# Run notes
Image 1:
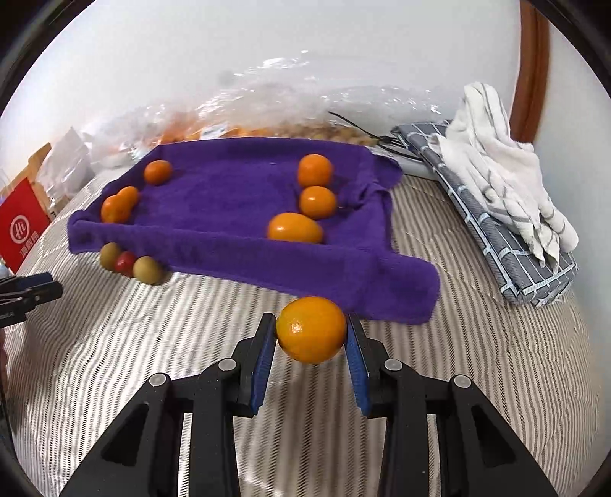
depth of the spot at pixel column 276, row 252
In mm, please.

152 millimetres, roughly.

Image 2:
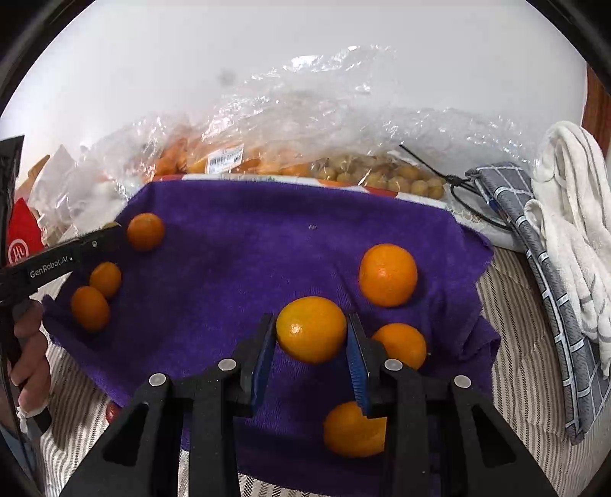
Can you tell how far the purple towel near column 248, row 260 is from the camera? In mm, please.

Its depth is about 187 millimetres.

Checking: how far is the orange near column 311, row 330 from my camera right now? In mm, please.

It's about 101 millimetres away.

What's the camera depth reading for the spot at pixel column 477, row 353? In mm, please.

The depth is 99 millimetres.

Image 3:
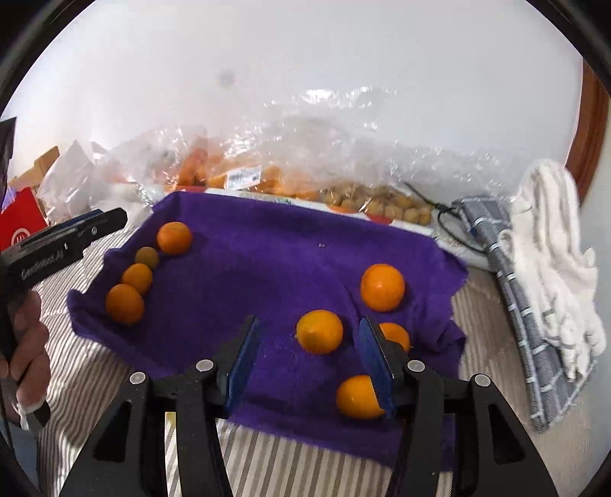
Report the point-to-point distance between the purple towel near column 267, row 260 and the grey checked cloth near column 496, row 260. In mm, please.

Best guess: 259 millimetres.

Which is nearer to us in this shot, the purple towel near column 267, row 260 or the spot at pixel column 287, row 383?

Should be the spot at pixel column 287, row 383.

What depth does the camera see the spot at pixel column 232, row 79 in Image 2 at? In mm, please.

It's about 263 millimetres away.

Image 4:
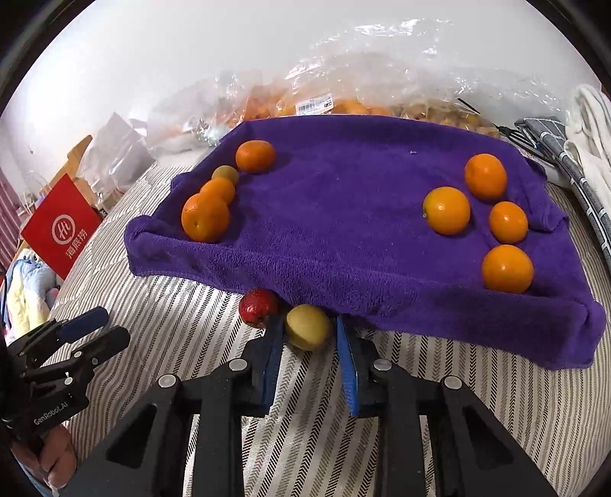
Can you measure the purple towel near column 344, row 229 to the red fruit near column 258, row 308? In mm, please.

Close to 82 millimetres.

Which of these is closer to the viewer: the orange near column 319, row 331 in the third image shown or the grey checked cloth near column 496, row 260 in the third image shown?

the orange

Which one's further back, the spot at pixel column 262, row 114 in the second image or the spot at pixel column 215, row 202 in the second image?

The spot at pixel column 262, row 114 in the second image lies farther out.

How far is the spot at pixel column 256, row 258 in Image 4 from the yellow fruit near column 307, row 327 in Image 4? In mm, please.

The distance is about 43 millimetres.

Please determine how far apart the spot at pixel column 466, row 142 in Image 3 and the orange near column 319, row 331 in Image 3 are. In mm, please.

My estimate is 359 millimetres.

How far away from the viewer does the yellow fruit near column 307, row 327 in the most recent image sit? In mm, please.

I'd say 111 millimetres.

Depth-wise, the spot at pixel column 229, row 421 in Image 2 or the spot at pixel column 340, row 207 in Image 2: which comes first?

The spot at pixel column 229, row 421 in Image 2 is nearer the lens.

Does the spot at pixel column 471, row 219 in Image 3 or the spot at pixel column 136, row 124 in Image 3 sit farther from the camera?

The spot at pixel column 136, row 124 in Image 3, I'd say.

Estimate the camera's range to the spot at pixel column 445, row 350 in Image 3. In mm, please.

About 149 millimetres.

